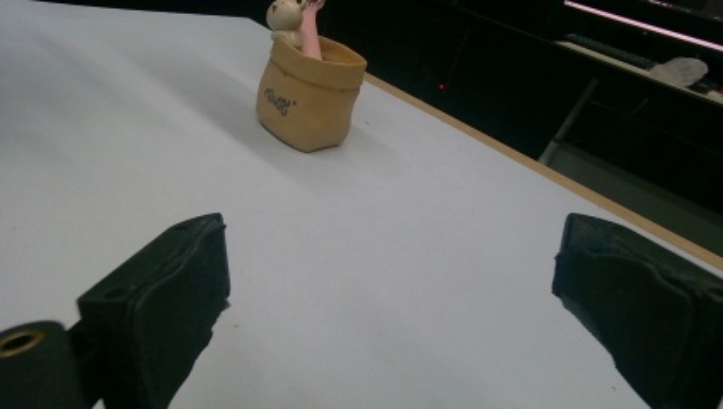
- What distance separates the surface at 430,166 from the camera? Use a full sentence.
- The camera is separated from the surface at 430,166 by 0.356 meters.
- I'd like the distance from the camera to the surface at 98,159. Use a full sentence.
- Relative to the camera, the surface at 98,159 sits at a depth of 0.231 meters.
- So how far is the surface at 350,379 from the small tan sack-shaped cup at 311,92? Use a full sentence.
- The small tan sack-shaped cup at 311,92 lies at a distance from the surface at 350,379 of about 0.203 meters.
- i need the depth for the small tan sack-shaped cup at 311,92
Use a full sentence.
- Relative to the camera, the small tan sack-shaped cup at 311,92 sits at a depth of 0.281 meters.
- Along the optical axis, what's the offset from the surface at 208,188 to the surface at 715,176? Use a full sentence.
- With the surface at 208,188 set to zero depth, the surface at 715,176 sits at 1.110 meters.
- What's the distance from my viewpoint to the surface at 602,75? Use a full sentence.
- From the lens, the surface at 602,75 is about 0.958 meters away.
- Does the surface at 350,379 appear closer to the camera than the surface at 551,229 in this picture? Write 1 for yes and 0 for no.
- 1
